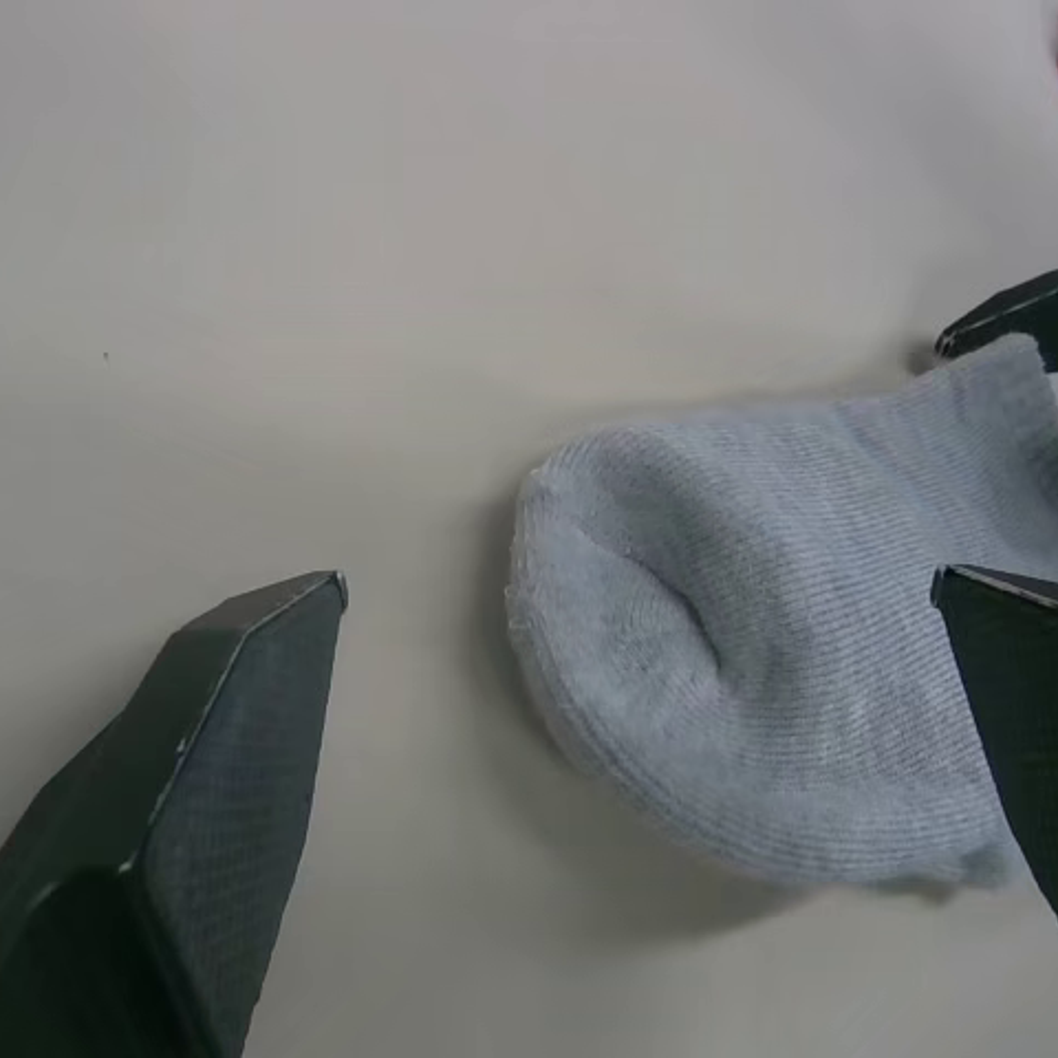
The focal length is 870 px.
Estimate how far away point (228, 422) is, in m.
0.11
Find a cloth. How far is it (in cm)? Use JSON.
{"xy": [728, 633], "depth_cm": 12.1}
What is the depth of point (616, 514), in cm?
12.1
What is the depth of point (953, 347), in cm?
22.1
